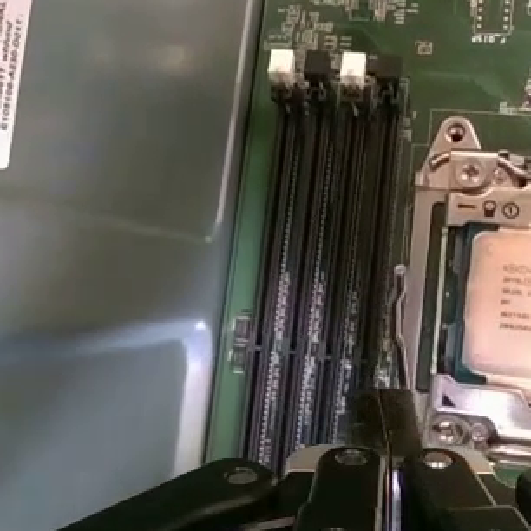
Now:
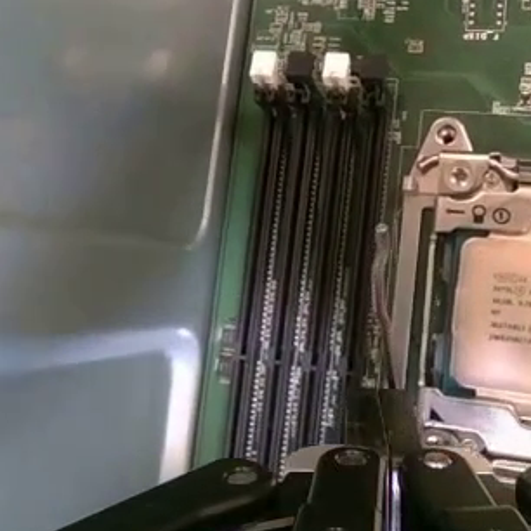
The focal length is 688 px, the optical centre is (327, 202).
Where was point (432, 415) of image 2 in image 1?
[445, 401]
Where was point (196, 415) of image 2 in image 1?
[210, 405]
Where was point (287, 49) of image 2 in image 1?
[300, 47]
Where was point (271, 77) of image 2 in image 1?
[289, 74]
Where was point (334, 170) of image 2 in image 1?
[347, 166]
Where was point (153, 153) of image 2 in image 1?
[179, 147]
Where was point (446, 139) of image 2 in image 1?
[455, 137]
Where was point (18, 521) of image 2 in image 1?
[57, 506]
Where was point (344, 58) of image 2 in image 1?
[360, 57]
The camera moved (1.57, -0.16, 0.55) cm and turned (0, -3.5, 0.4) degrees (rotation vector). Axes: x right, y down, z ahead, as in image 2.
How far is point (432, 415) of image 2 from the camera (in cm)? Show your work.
Same point in image 1: (445, 401)
Lens distortion: small
With the camera's turn undone = (445, 401) rotated by (0, 3.5, -0.4) degrees = (490, 403)
Disparity in x = 490 - 432 = 58 px
Pixels from centre = 490 - 327 = 163 px
Depth = (focal length × move right - pixels from centre × move ahead) / disparity = (688 × 1.57 - 163 × 0.55) / 58 = (1080.16 - 89.65) / 58 = 990.51 / 58 = 17.1 cm
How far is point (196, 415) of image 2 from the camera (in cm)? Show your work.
Same point in image 1: (210, 405)
Lens distortion: small
With the camera's turn undone = (210, 405) rotated by (0, 3.5, -0.4) degrees = (254, 404)
Disparity in x = 254 - 196 = 58 px
Pixels from centre = 254 - 327 = -73 px
Depth = (focal length × move right - pixels from centre × move ahead) / disparity = (688 × 1.57 - (-73) × 0.55) / 58 = (1080.16 - (-40.15)) / 58 = 1120.31 / 58 = 19.3 cm
